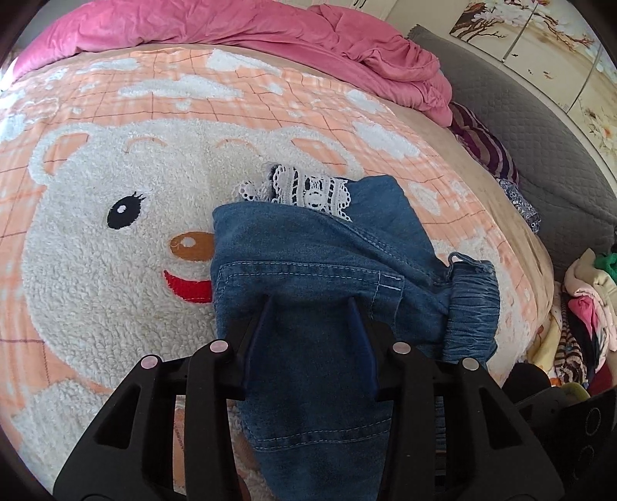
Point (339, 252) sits 118 mm from the camera.
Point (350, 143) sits 296 mm from the camera.
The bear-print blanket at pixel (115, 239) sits 114 mm from the camera.
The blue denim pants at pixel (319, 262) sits 113 mm from the camera.
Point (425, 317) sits 116 mm from the camera.
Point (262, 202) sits 125 mm from the camera.
